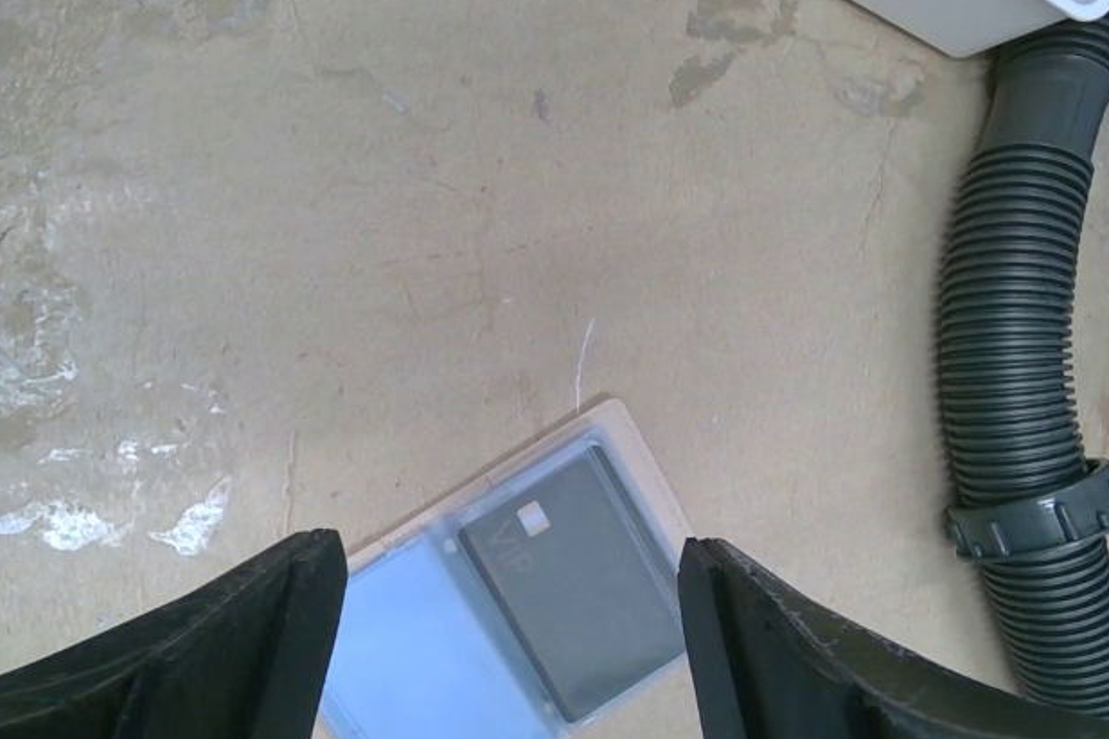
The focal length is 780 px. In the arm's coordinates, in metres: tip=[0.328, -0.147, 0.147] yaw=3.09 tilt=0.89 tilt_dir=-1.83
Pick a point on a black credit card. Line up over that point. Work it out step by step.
Black credit card: at (574, 567)
Going straight down, the gripper lands at: (434, 497)
Offset right in the picture ≈ 0.050 m
Offset up in the picture ≈ -0.025 m
Picture right, in the arm's axes = (cos(yaw), sin(yaw)) = (cos(3.09), sin(3.09)) = (-0.999, 0.052)
Picture up, in the arm's axes = (-sin(yaw), cos(yaw)) = (-0.052, -0.999)
Move = offset right * picture right + offset up * picture up = 0.050 * (-0.999, 0.052) + (-0.025) * (-0.052, -0.999) = (-0.049, 0.028) m
New position = tip + move = (0.328, -0.147) + (-0.049, 0.028) = (0.279, -0.119) m
Length of the move = sqrt((-0.049)^2 + 0.028^2) = 0.056 m
Already lined up (within 0.02 m)? 0.056 >= 0.02, so no
